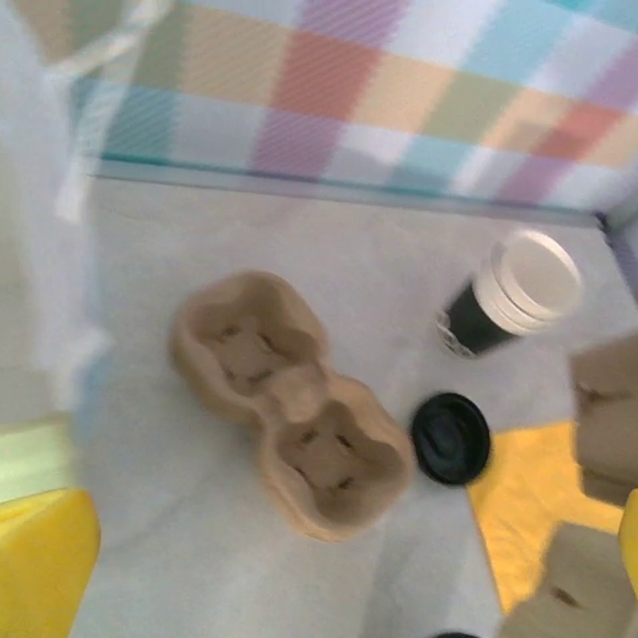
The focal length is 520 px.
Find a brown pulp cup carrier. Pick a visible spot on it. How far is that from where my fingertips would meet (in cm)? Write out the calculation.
Where the fingertips would meet: pixel (359, 518), depth: about 9.3 cm
Brown pulp cup carrier: pixel (249, 344), depth: about 43.8 cm
Ahead = object depth - fingertip depth = 43.8 - 9.3 = 34.5 cm
Right of the fingertips: about -9.0 cm
Down from the fingertips: about -1.5 cm
Straight-line distance = sqrt(ahead^2 + right^2 + down^2) = sqrt(34.5^2 + (-9.0)^2 + (-1.5)^2) = 35.7 cm
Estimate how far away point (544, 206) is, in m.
0.80
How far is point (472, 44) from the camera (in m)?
0.51
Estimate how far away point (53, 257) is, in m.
0.17
